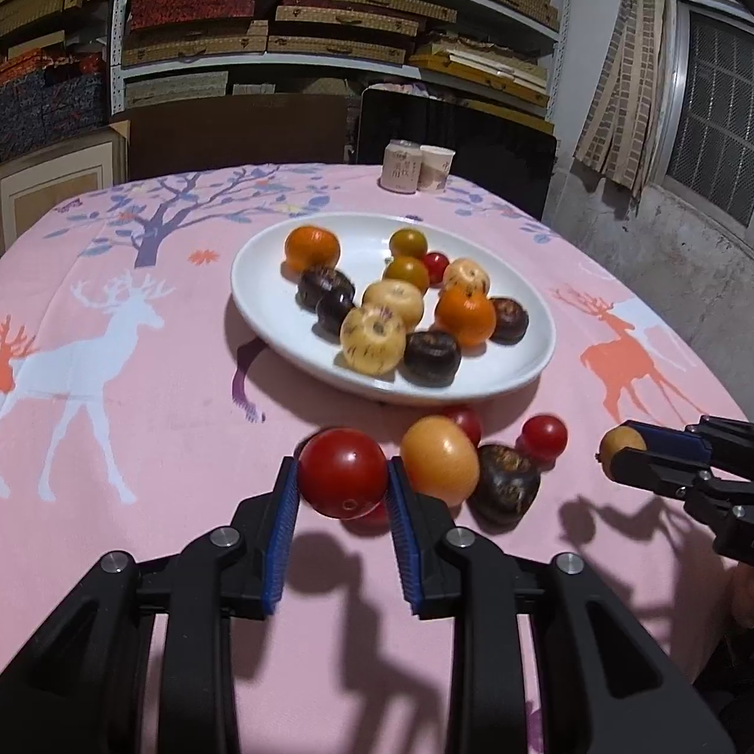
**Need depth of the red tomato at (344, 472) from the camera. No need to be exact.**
11 cm.

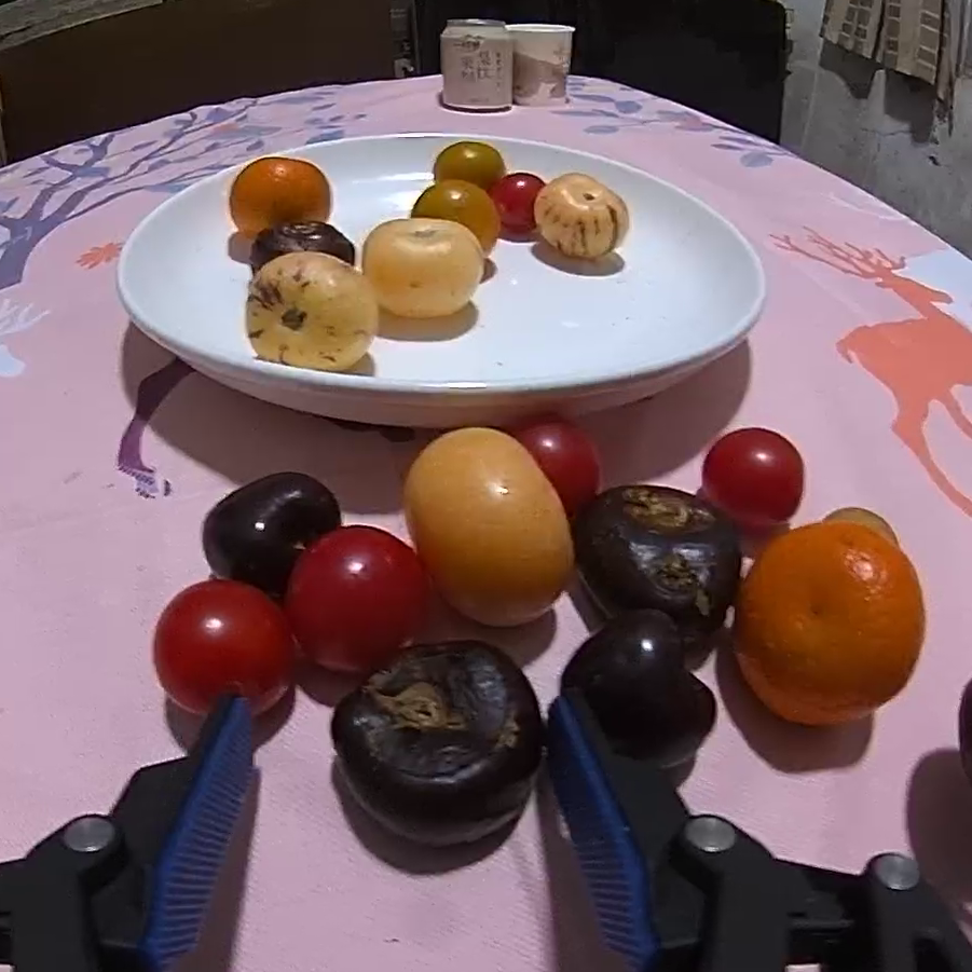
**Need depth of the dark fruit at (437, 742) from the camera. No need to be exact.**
11 cm.

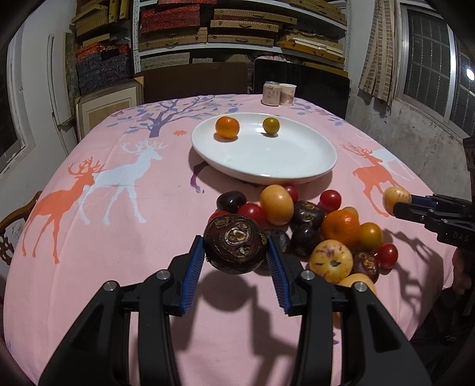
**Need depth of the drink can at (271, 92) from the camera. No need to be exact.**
58 cm.

